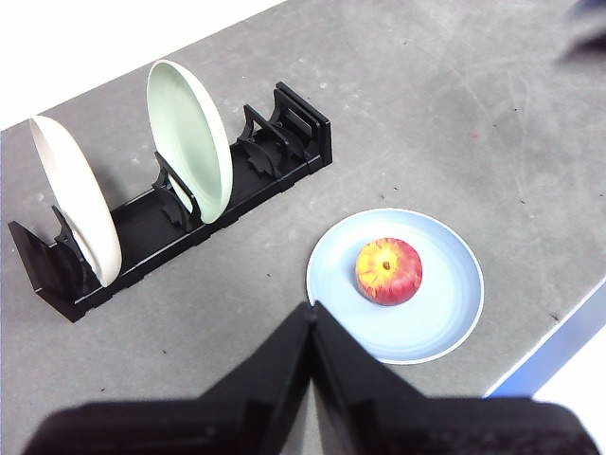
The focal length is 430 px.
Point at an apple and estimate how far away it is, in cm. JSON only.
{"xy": [388, 271], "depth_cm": 45.7}
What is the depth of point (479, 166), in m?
0.61
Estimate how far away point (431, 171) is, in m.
0.61
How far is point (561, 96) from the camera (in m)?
0.68
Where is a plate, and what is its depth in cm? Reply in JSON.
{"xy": [445, 314], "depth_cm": 48.1}
